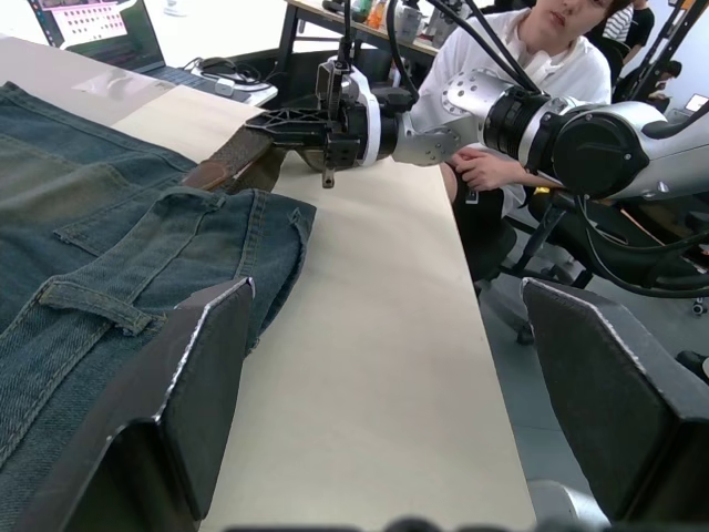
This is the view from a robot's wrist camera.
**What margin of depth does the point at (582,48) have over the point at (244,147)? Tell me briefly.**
0.644 m.

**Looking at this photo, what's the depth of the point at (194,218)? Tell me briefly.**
Depth: 0.343 m.

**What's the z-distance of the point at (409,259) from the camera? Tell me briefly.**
Maybe 0.404 m.

